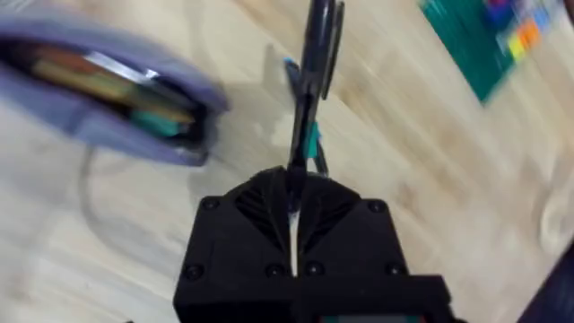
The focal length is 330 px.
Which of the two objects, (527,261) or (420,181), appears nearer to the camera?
(420,181)

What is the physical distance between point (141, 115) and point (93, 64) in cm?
5.4

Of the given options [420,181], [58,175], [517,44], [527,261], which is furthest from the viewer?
[527,261]

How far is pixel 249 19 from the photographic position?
319 mm

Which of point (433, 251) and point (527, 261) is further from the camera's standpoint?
point (527, 261)

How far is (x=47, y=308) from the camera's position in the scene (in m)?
0.30

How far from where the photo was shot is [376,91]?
38.2 cm

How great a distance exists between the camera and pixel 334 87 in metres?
0.36

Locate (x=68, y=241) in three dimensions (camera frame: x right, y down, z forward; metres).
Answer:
(-0.204, 0.078, 0.300)

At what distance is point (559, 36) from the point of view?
1.546ft

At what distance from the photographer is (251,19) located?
0.32 metres

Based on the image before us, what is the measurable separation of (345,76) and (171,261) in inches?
10.65

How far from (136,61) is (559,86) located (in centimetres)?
57.4

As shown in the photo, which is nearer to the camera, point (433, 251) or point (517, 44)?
point (517, 44)

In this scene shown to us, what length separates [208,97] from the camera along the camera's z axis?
25.8 centimetres

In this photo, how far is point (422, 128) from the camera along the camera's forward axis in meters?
0.41

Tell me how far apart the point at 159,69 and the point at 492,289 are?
1.892 ft

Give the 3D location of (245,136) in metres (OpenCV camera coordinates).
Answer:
(-0.047, -0.021, 0.339)

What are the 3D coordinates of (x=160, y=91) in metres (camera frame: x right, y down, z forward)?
(-0.098, -0.049, 0.245)

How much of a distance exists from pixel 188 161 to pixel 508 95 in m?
0.44

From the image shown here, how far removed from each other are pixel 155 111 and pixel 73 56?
0.214 ft

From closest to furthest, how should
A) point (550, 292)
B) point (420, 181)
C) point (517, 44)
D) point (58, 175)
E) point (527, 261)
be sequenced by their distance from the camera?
point (58, 175) → point (517, 44) → point (420, 181) → point (527, 261) → point (550, 292)

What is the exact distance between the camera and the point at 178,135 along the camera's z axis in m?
0.28
